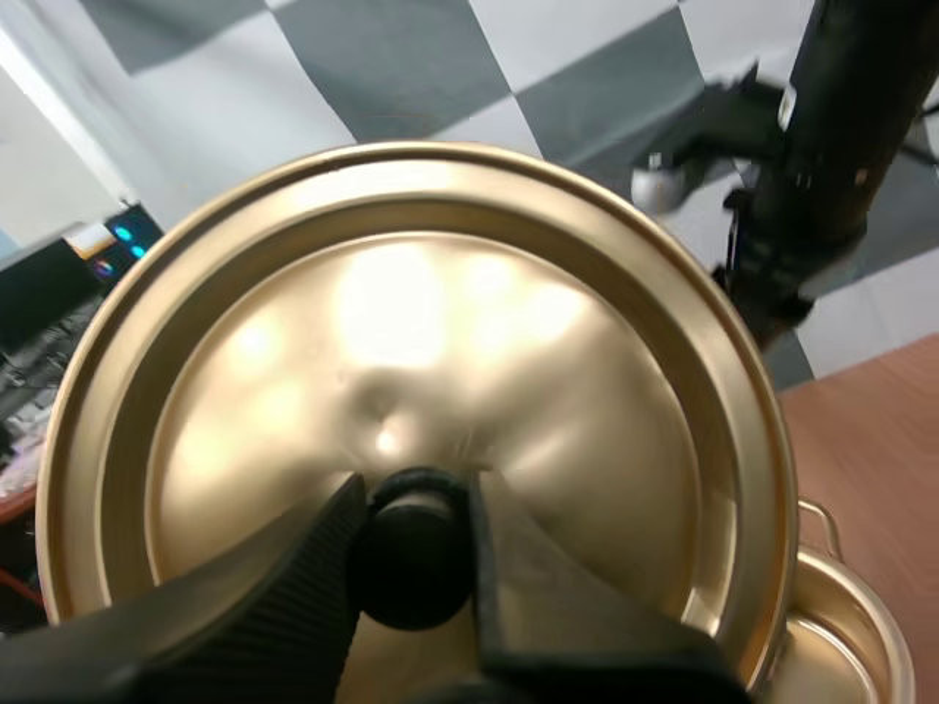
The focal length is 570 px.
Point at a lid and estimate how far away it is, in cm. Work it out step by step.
Position in the image: (383, 308)
Opposite edges: (72, 364), (782, 429)
Apparent size = √((782 − 72)² + (429 − 364)²) = 713 px
Actual size ≈ 17.2 cm
Distance from the camera = focal length × actual size / apparent size = 570 × 17.2 / 713 = 13.8 cm
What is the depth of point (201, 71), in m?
0.53
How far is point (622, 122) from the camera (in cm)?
52.3
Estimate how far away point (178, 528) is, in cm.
14.3
